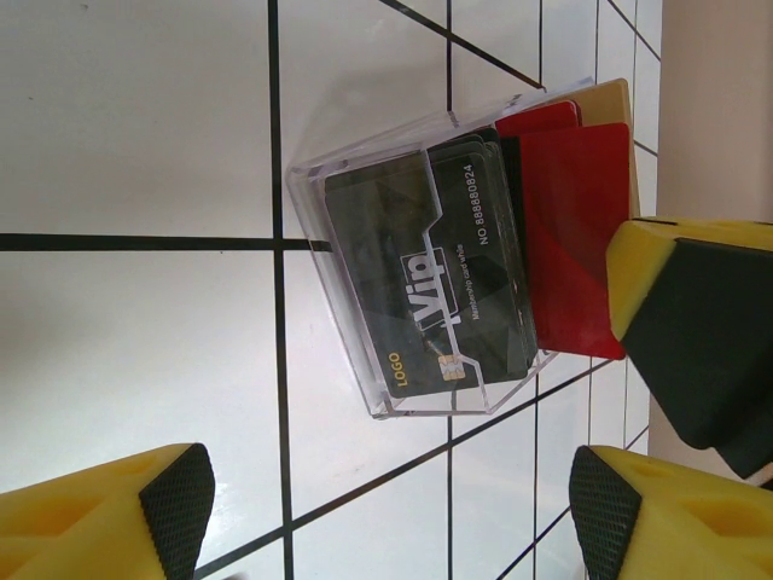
Operator: A person faces the camera. To push the red card at 575,169 toward the dark plastic card at 433,349, which way should they slide it, their left or right?
[1] left
[2] right
Robot: [2] right
Operator: After turning the picture upside down, would the red card at 575,169 end up nearer the bottom edge than the dark plastic card at 433,349?
[1] no
[2] yes
Robot: [2] yes
Operator: Does a push to the left in the image carry the red card at 575,169 away from or toward the dark plastic card at 433,349?
[1] toward
[2] away from
Robot: [1] toward
